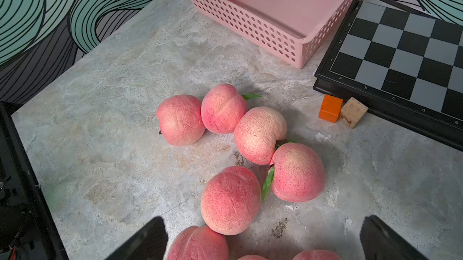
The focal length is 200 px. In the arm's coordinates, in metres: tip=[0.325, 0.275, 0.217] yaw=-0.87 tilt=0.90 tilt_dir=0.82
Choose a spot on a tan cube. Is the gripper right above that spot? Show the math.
Tan cube: pixel (354, 109)
Spot straight below the gripper: (282, 216)
Gap right in the picture ≈ 0.115 m
Gap up in the picture ≈ 0.139 m
Picture right, in the arm's axes = (cos(yaw), sin(yaw)) = (cos(-0.87), sin(-0.87)) = (0.645, -0.764)
Picture up, in the arm's axes = (-sin(yaw), cos(yaw)) = (0.764, 0.645)
Move = gap right × picture right + gap up × picture up = 0.115 × (0.645, -0.764) + 0.139 × (0.764, 0.645) = (0.180, 0.002) m
Goal = tip + move = (0.325, 0.275) + (0.180, 0.002) = (0.505, 0.277) m
Length of the move = √(0.180² + 0.002²) = 0.180 m
Lined up (within 0.02 m)? 0.180 ≥ 0.02, so no
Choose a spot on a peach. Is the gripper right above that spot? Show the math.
Peach: pixel (230, 205)
Spot straight below the gripper: (282, 216)
Gap right in the picture ≈ -0.056 m
Gap up in the picture ≈ 0.011 m
Picture right, in the arm's axes = (cos(yaw), sin(yaw)) = (cos(-0.87), sin(-0.87)) = (0.645, -0.764)
Picture up, in the arm's axes = (-sin(yaw), cos(yaw)) = (0.764, 0.645)
Move = gap right × picture right + gap up × picture up = -0.056 × (0.645, -0.764) + 0.011 × (0.764, 0.645) = (-0.028, 0.050) m
Goal = tip + move = (0.325, 0.275) + (-0.028, 0.050) = (0.297, 0.325) m
Length of the move = √((-0.028)² + 0.050²) = 0.057 m
Lined up (within 0.02 m)? 0.057 ≥ 0.02, so no
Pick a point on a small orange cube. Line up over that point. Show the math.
Small orange cube: pixel (330, 107)
Spot straight below the gripper: (282, 216)
Gap right in the picture ≈ 0.081 m
Gap up in the picture ≈ 0.145 m
Picture right, in the arm's axes = (cos(yaw), sin(yaw)) = (cos(-0.87), sin(-0.87)) = (0.645, -0.764)
Picture up, in the arm's axes = (-sin(yaw), cos(yaw)) = (0.764, 0.645)
Move = gap right × picture right + gap up × picture up = 0.081 × (0.645, -0.764) + 0.145 × (0.764, 0.645) = (0.163, 0.032) m
Goal = tip + move = (0.325, 0.275) + (0.163, 0.032) = (0.488, 0.307) m
Length of the move = √(0.163² + 0.032²) = 0.166 m
Lined up to begin with (within 0.02 m)? 0.166 ≥ 0.02, so no
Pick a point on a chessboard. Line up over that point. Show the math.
Chessboard: pixel (448, 79)
Spot straight below the gripper: (282, 216)
Gap right in the picture ≈ 0.249 m
Gap up in the picture ≈ 0.172 m
Picture right, in the arm's axes = (cos(yaw), sin(yaw)) = (cos(-0.87), sin(-0.87)) = (0.645, -0.764)
Picture up, in the arm's axes = (-sin(yaw), cos(yaw)) = (0.764, 0.645)
Move = gap right × picture right + gap up × picture up = 0.249 × (0.645, -0.764) + 0.172 × (0.764, 0.645) = (0.292, -0.079) m
Goal = tip + move = (0.325, 0.275) + (0.292, -0.079) = (0.617, 0.196) m
Length of the move = √(0.292² + (-0.079)²) = 0.302 m
Lined up to begin with (within 0.02 m)? 0.302 ≥ 0.02, so no
